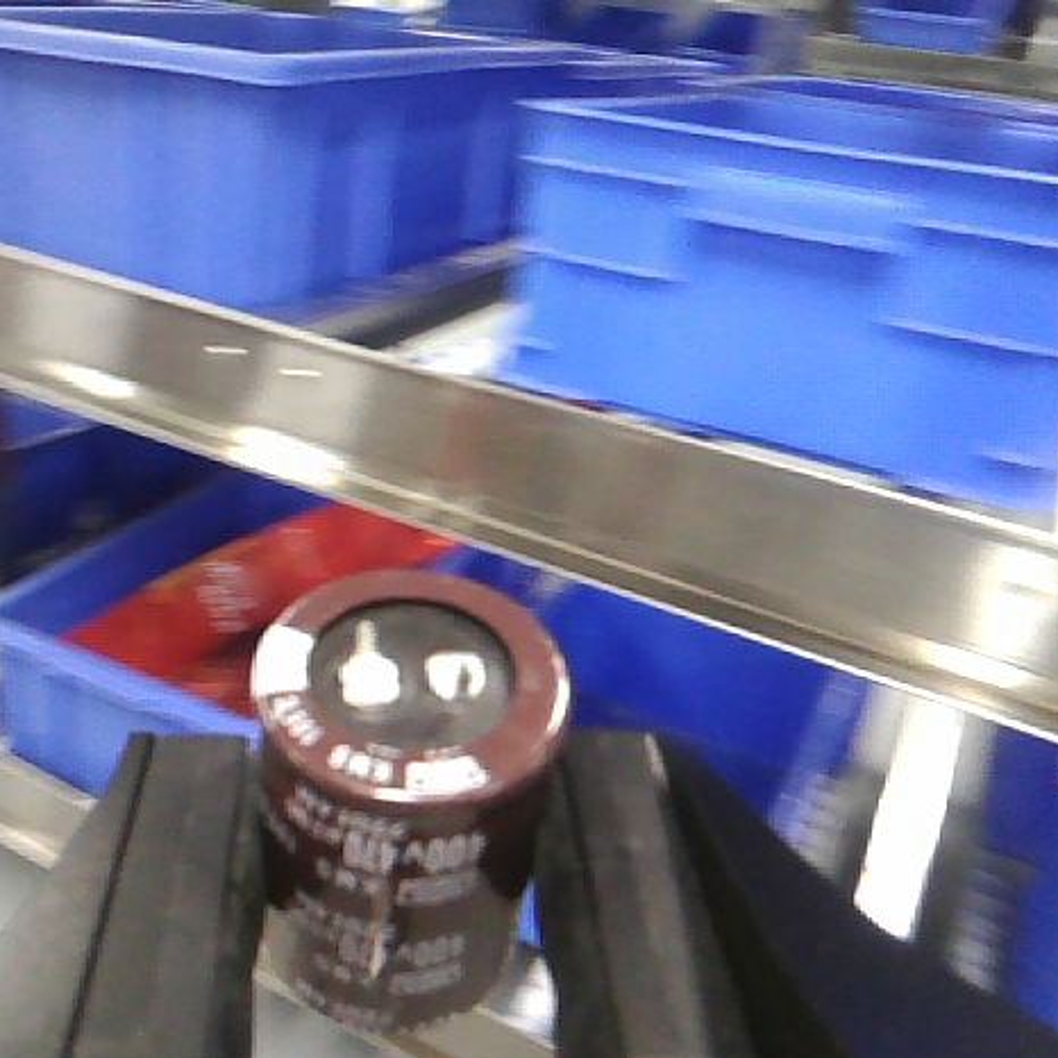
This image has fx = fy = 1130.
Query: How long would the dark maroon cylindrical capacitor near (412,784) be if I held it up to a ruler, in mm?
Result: Roughly 45 millimetres
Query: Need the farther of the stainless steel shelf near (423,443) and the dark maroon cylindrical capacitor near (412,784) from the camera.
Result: The stainless steel shelf
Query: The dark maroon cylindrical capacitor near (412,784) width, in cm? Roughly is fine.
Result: Roughly 3 centimetres
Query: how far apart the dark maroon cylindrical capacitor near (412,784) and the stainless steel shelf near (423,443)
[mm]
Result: Roughly 581 millimetres
